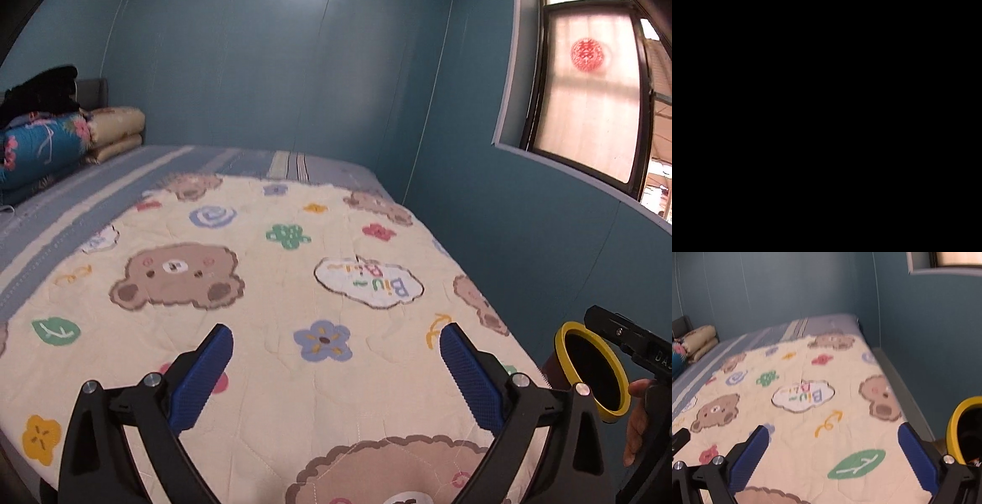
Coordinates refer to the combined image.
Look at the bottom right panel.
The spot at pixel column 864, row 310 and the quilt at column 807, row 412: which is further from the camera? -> spot at pixel column 864, row 310
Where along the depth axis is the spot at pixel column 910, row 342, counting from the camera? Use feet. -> 3.3
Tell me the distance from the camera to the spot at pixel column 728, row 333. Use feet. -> 5.9
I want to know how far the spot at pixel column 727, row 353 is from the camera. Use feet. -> 4.1
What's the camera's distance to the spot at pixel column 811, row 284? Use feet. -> 5.0
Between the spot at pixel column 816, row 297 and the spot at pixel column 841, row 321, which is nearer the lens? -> spot at pixel column 841, row 321
